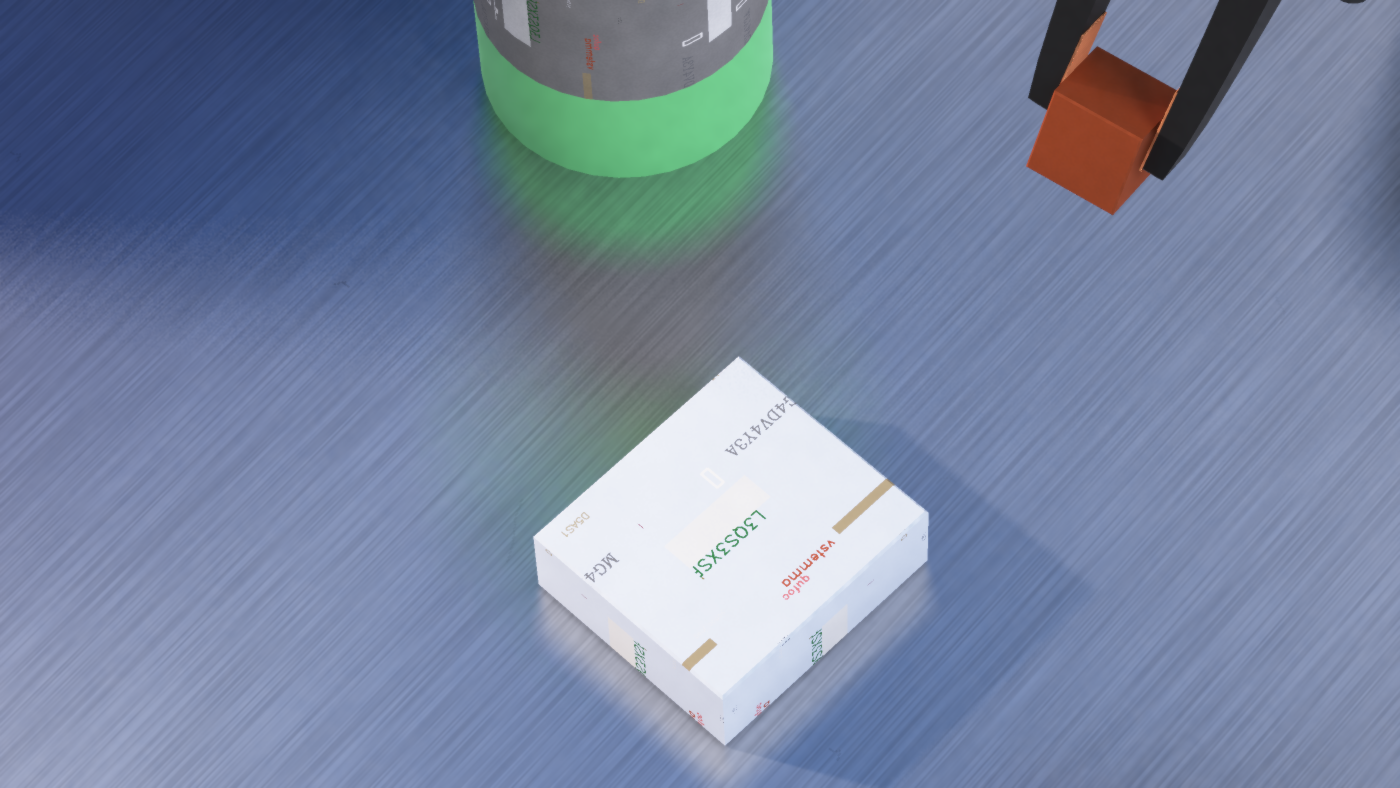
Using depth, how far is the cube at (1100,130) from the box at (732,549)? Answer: 0.22 meters
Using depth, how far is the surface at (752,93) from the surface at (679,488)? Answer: 0.15 meters
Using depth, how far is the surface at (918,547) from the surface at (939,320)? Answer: 0.08 meters
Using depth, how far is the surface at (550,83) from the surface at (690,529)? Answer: 0.15 meters
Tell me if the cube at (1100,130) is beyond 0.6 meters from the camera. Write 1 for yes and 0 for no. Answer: 1
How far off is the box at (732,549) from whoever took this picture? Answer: 1.41 meters
